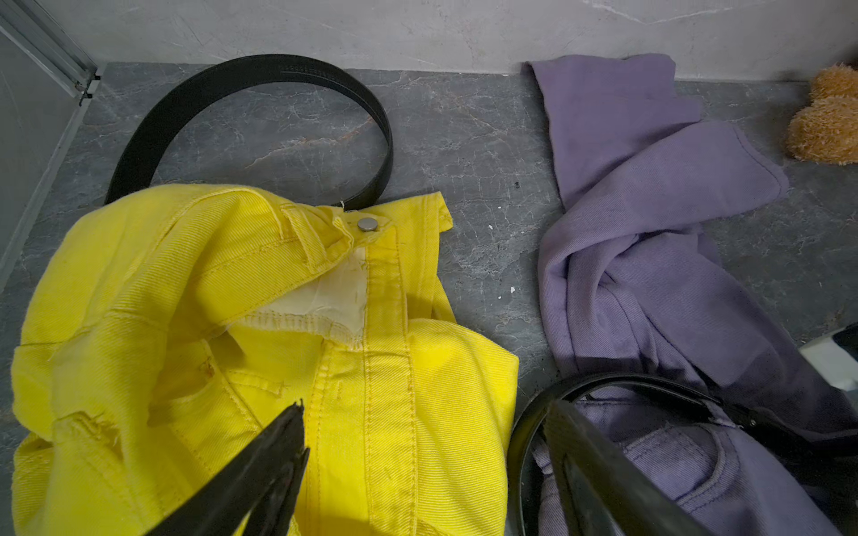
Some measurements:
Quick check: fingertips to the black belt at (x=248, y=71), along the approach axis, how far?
About 36.4 cm.
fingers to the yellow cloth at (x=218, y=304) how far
About 15.8 cm.
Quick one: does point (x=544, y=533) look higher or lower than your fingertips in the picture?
Lower.
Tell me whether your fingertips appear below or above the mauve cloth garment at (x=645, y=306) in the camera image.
Below.
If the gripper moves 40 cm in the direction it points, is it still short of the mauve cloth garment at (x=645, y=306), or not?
No.
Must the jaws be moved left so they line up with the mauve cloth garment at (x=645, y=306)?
No.
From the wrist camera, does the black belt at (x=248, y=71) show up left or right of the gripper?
Left.
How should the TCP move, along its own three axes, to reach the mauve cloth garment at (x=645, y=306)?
Right 21.0 cm; down 8.4 cm; forward 17.6 cm.
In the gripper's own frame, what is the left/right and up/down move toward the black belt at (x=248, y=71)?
Left 22.2 cm; up 11.1 cm.
